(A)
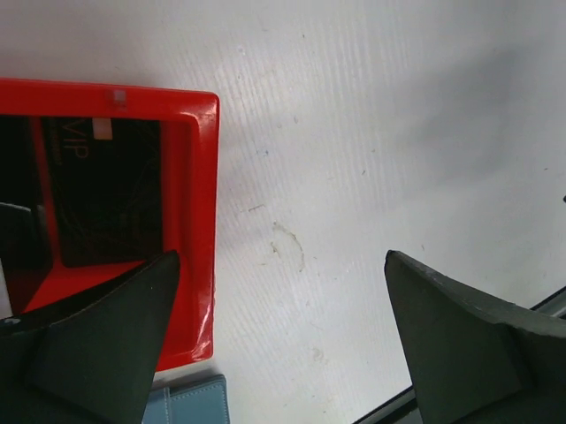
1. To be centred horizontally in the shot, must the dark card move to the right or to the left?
right
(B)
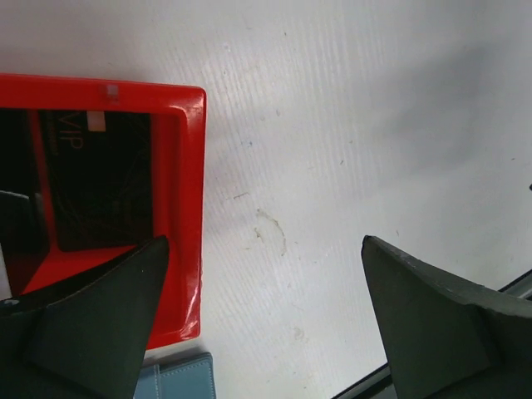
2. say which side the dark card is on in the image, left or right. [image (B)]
left
